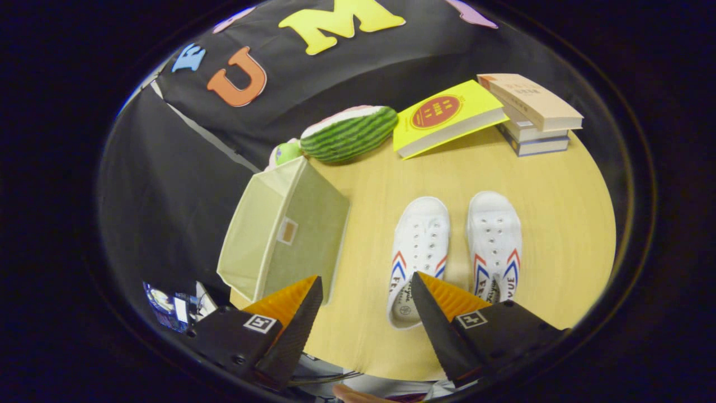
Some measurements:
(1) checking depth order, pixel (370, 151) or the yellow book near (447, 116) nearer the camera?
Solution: The yellow book near (447, 116) is nearer.
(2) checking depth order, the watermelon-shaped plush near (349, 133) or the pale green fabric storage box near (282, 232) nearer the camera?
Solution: The pale green fabric storage box is nearer.
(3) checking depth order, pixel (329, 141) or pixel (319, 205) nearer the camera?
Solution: Pixel (319, 205) is nearer.
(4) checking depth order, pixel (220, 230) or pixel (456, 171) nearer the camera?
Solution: Pixel (456, 171) is nearer.
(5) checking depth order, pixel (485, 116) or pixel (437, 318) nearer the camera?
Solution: Pixel (437, 318) is nearer.
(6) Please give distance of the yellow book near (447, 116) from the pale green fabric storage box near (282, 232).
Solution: Roughly 40.7 centimetres.
